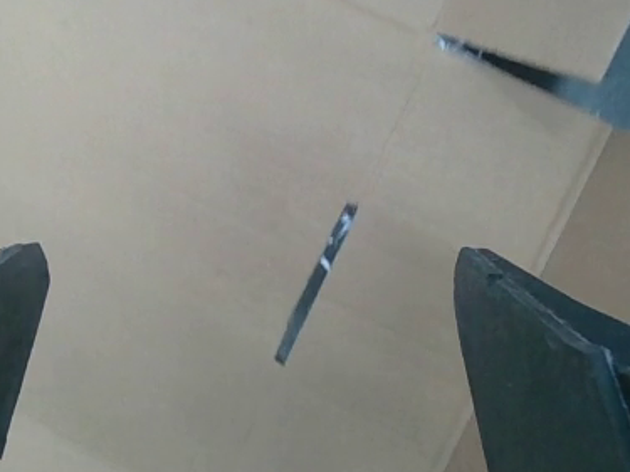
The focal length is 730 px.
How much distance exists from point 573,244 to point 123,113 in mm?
156

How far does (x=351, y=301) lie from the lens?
0.25 meters

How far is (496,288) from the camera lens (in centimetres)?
12.4

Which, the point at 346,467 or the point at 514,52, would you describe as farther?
the point at 346,467

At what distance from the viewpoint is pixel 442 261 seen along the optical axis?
24.7cm

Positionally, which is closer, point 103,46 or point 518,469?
point 518,469

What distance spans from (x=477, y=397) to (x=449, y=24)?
0.14 m

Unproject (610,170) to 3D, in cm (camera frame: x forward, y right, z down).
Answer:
(23.0, 9.2, -2.1)

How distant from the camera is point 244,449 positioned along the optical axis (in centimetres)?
25.8

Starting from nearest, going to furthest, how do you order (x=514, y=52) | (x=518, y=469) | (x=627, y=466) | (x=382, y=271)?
(x=627, y=466) < (x=518, y=469) < (x=514, y=52) < (x=382, y=271)

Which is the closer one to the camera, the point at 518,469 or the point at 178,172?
the point at 518,469

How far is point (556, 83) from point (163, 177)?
5.35 inches

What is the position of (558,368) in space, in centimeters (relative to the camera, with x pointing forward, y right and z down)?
(9.9, 3.2, 1.7)

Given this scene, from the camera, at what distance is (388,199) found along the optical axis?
246 mm

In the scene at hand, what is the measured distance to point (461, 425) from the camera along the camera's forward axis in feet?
0.83

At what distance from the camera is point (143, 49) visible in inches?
9.75

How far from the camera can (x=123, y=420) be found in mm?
261

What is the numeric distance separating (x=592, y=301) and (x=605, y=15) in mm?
82

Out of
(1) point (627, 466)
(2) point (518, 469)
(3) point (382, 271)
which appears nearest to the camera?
(1) point (627, 466)

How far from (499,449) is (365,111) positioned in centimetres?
14.3

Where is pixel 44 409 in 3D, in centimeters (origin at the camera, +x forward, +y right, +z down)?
(26.3, -9.8, 6.2)

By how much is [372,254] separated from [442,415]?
0.06 meters

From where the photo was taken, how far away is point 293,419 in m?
0.26
